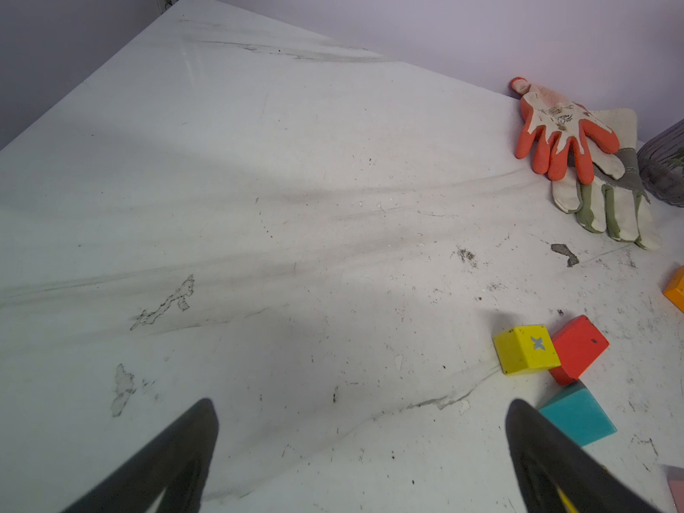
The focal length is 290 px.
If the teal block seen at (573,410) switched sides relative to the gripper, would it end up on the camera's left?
yes
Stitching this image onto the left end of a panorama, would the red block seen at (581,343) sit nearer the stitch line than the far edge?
yes
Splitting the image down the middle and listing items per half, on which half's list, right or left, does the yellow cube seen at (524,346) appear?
right
